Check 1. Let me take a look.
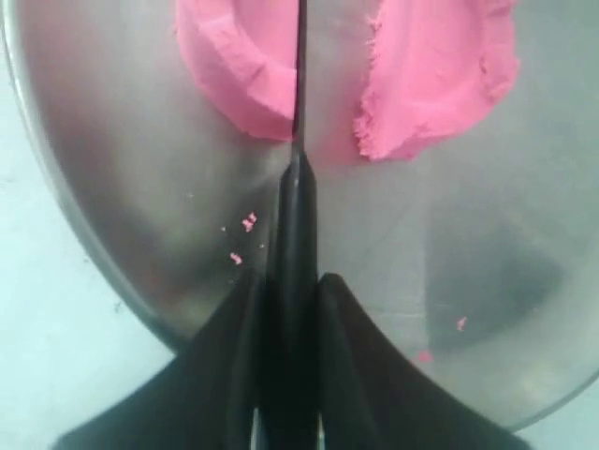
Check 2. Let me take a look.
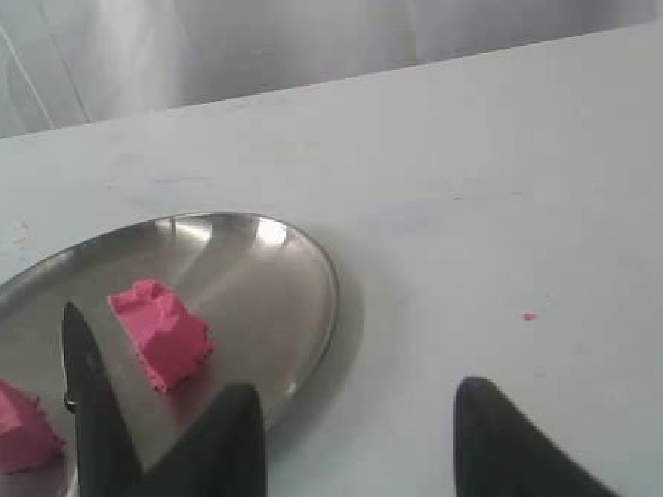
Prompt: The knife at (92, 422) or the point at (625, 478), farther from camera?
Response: the knife at (92, 422)

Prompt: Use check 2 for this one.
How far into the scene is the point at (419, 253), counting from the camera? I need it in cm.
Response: roughly 45.3 cm

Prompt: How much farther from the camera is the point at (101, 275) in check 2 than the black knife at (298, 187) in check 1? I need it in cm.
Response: 38.3 cm

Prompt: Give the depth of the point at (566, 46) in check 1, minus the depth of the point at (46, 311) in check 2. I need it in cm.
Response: -29.3 cm

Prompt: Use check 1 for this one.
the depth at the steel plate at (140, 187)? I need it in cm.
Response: roughly 12.3 cm

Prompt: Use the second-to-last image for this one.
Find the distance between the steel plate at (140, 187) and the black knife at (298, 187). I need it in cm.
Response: roughly 4.2 cm

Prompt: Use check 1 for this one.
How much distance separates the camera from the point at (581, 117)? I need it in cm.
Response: roughly 18.4 cm

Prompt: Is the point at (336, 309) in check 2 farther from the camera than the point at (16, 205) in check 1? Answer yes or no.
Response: yes

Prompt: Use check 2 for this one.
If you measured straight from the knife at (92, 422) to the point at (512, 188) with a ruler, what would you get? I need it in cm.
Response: roughly 30.0 cm

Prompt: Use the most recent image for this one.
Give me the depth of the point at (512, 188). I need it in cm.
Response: roughly 49.3 cm

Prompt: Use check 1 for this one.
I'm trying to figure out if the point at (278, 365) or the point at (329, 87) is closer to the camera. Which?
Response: the point at (278, 365)

